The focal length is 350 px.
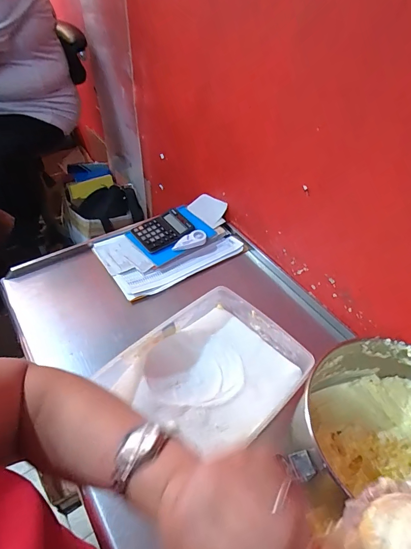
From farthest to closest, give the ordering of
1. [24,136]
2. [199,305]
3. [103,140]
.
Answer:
[103,140], [24,136], [199,305]

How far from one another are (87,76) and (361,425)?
55.39 inches

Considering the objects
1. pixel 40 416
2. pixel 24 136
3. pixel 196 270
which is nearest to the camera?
pixel 40 416

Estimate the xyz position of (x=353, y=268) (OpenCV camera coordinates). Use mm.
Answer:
(306, -13, 733)

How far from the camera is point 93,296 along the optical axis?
0.820 metres

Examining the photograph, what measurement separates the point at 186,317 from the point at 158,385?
14.0 centimetres

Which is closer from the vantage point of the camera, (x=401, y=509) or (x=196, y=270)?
(x=401, y=509)

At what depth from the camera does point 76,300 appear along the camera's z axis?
0.811 m

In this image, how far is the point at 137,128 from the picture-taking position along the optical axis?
125.2 centimetres

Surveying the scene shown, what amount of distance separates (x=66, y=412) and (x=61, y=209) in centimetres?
152.2

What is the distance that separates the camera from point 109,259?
2.889ft

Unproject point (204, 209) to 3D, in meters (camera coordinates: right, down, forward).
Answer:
(-0.004, -0.186, 1.017)

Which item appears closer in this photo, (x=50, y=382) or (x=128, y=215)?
(x=50, y=382)

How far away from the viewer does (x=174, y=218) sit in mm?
949

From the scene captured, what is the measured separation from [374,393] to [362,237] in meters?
0.302

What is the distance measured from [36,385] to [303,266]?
64.2 centimetres

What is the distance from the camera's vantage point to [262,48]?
727mm

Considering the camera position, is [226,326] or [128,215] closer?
[226,326]

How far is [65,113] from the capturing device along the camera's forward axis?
4.183 feet

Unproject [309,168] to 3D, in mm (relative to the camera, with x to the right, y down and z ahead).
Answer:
(220, -223, 748)

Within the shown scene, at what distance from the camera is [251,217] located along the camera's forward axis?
3.050 feet

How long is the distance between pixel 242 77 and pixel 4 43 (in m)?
0.720

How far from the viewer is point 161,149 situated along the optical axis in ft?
3.948
